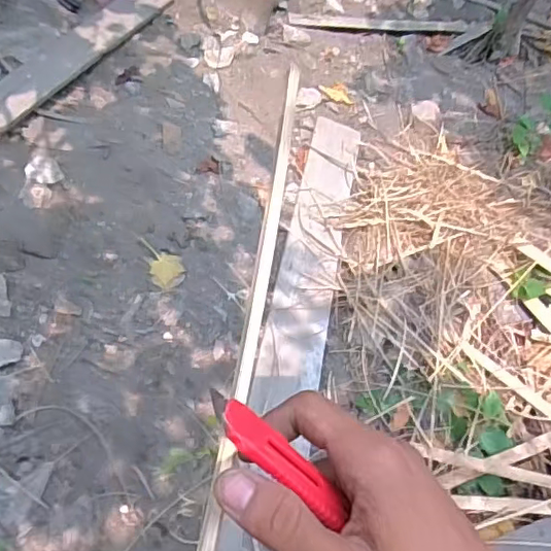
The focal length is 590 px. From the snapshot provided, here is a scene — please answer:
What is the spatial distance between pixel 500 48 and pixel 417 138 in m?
0.426

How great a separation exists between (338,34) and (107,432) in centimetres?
107.9

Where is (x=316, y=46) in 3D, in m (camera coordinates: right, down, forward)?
(0.099, -0.550, 1.422)

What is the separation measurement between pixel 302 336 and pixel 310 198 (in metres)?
0.314

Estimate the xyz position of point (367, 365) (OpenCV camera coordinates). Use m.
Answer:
(0.153, 0.149, 0.979)

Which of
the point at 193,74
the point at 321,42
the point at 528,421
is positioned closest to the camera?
the point at 528,421

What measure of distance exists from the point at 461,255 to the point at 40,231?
2.492ft

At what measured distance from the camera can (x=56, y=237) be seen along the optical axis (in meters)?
1.037

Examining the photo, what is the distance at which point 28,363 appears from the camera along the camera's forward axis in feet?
3.000

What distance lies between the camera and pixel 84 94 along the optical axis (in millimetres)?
1197

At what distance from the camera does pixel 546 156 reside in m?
1.317

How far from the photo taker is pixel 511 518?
32.10 inches

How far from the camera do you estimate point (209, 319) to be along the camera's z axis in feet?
3.364

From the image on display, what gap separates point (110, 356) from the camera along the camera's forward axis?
951 mm

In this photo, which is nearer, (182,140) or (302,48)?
(182,140)

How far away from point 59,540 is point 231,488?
2.139 ft

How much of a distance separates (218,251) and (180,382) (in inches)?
11.05

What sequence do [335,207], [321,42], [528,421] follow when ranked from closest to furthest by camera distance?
[528,421] → [335,207] → [321,42]

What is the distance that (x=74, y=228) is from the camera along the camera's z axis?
1049mm

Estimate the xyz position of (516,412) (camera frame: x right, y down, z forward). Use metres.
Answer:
(0.384, 0.218, 0.937)

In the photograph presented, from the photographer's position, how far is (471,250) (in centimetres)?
109.5

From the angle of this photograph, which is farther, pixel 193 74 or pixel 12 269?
pixel 193 74
